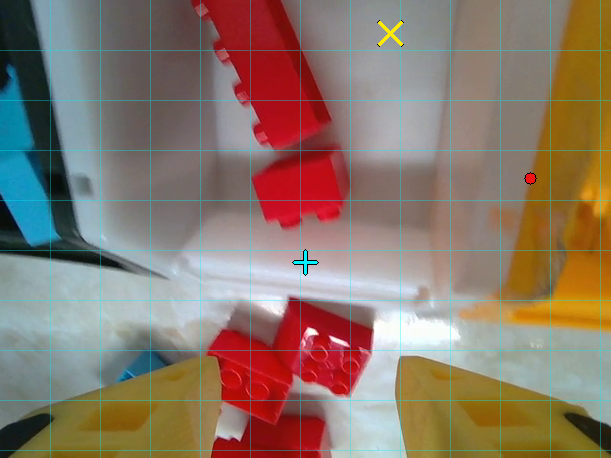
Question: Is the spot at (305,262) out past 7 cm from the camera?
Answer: yep

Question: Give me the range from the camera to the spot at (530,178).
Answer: 8.0 cm from the camera.

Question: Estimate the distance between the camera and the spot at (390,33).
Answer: Somewhere near 14.3 cm.

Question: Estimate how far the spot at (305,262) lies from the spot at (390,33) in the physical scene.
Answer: ~9.4 cm

